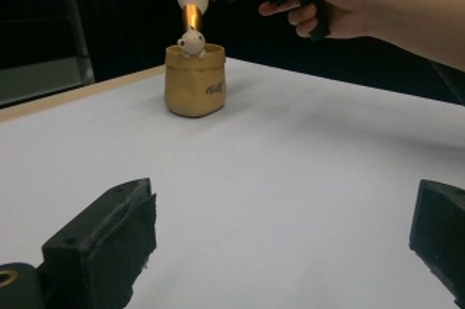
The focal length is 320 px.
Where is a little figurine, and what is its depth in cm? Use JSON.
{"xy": [191, 44], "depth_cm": 35.5}
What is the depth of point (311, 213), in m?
0.266
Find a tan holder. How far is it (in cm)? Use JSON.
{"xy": [196, 89], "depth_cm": 38.8}
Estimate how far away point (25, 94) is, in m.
1.496
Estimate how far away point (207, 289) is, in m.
0.199
